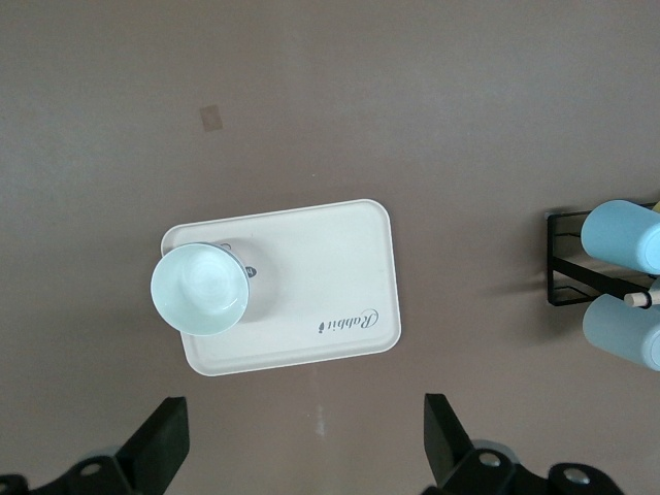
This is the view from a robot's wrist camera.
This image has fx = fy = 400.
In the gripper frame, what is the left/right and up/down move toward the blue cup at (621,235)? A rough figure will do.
13 in to the right and 2 in up.
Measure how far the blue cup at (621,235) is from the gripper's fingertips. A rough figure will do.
17 in.
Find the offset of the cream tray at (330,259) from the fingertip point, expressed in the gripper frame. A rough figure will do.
0 in to the right, 1 in up and 15 in forward.
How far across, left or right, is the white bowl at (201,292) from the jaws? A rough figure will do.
7 in to the left.
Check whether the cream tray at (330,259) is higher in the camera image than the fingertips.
Yes.
